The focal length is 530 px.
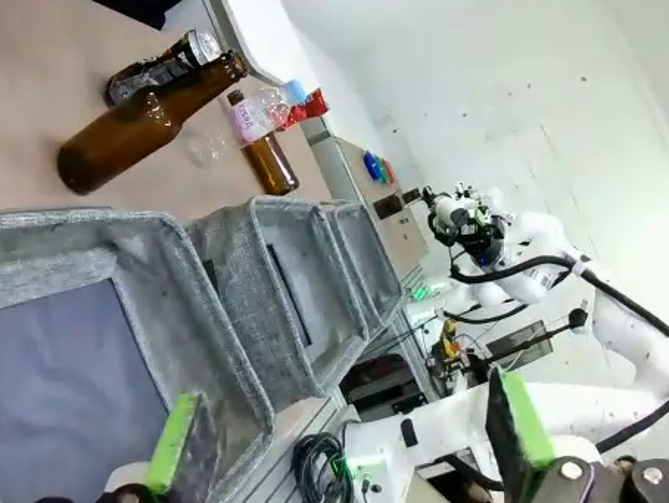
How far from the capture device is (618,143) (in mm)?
2948

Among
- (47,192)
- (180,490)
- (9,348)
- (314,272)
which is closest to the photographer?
(180,490)

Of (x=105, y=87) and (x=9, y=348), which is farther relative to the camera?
(x=105, y=87)

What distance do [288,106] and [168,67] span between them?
0.580 ft

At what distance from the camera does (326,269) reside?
30.88 inches

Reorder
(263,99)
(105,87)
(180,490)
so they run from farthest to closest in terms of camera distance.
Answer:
(263,99), (105,87), (180,490)

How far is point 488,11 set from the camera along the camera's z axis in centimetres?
309.6

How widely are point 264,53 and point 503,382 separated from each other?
4.084 ft

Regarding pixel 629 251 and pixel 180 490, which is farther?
pixel 629 251

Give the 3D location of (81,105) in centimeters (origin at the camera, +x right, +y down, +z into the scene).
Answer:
(-26.4, -15.3, 50.2)

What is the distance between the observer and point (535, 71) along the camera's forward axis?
305.9 cm

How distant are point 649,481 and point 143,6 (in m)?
0.837

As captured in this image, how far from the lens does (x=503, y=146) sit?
125.72 inches

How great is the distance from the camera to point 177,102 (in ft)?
1.330

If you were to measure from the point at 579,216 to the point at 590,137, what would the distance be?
1.615 ft

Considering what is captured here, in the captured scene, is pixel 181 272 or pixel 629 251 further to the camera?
pixel 629 251

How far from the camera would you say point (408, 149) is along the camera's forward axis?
340.1cm

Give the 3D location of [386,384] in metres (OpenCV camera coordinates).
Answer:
(0.253, 0.638, 2.513)

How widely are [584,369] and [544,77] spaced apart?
188.0 centimetres

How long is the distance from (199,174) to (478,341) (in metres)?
2.413

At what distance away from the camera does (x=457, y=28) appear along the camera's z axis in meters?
3.178

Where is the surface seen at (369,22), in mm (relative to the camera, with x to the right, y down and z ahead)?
(204, -1333, 2924)

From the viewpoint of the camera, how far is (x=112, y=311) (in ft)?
1.399
